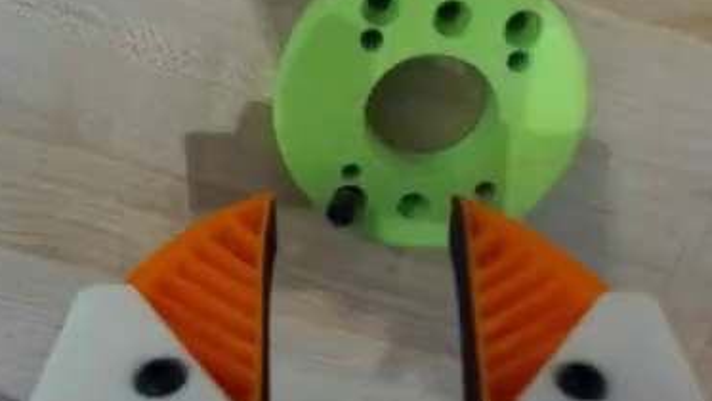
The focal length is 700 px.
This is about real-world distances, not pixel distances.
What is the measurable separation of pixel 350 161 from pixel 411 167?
0.020m

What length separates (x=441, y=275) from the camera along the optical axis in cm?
24.6

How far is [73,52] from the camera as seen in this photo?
20.4 cm

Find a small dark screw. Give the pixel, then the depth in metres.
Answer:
(344,209), 0.202 metres

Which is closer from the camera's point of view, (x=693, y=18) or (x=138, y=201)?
(x=693, y=18)

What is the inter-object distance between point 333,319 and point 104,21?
0.126 meters

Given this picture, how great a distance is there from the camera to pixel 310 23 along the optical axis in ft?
0.599

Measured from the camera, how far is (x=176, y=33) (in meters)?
0.202

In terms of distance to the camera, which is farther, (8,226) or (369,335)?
(369,335)

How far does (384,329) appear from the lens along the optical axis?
0.841 feet

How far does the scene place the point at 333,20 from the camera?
0.182 m

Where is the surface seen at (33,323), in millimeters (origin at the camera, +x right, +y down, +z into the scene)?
(-116, 44, 252)

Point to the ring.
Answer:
[430,94]

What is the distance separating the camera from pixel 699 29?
20.5cm

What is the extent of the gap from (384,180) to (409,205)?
0.014 metres

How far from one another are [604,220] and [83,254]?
17.7 centimetres

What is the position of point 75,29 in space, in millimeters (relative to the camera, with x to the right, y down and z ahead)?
(-81, -49, 201)

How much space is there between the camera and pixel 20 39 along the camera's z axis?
20.2cm

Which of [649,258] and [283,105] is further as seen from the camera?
[649,258]
